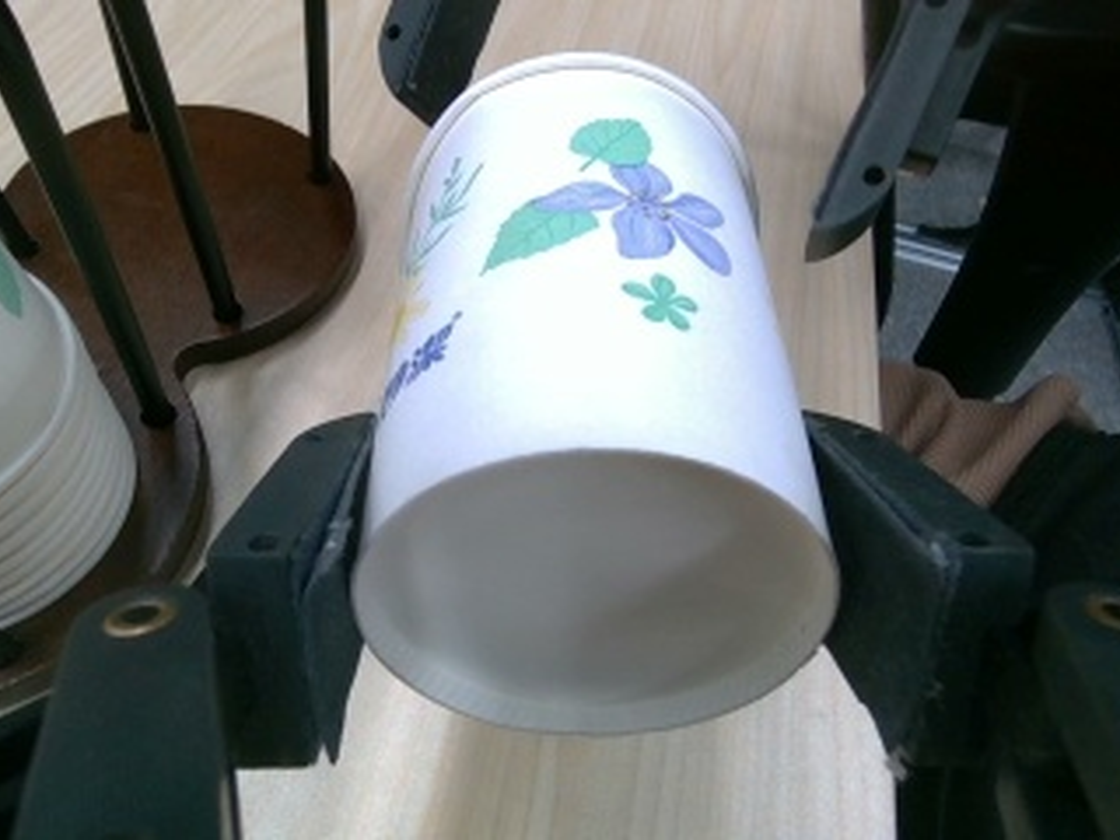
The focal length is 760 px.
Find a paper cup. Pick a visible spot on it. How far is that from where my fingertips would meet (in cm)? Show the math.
Where the fingertips would meet: pixel (576, 470), depth ~ 11.4 cm
Paper cup: pixel (596, 582), depth ~ 7.2 cm
Ahead = object depth - fingertip depth = 7.2 - 11.4 = -4.2 cm
Right of the fingertips ~ -0.2 cm
Down from the fingertips ~ 0.8 cm
Distance = sqrt(ahead**2 + right**2 + down**2) = sqrt((-4.2)**2 + (-0.2)**2 + 0.8**2) = 4.3 cm
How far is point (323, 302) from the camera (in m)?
0.23
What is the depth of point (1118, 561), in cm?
26.1
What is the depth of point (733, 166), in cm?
10.7
